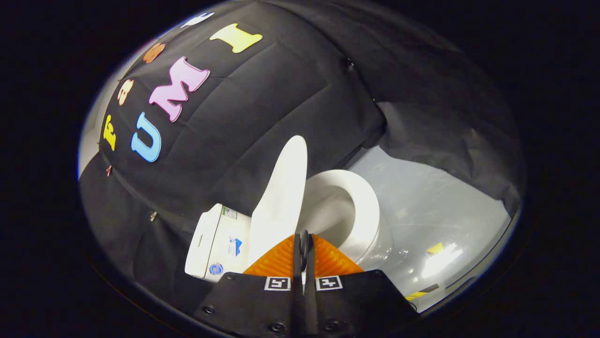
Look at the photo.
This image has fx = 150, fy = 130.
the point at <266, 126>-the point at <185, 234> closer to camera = point at <266, 126>
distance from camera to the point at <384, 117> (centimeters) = 87.1
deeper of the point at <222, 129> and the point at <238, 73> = point at <222, 129>
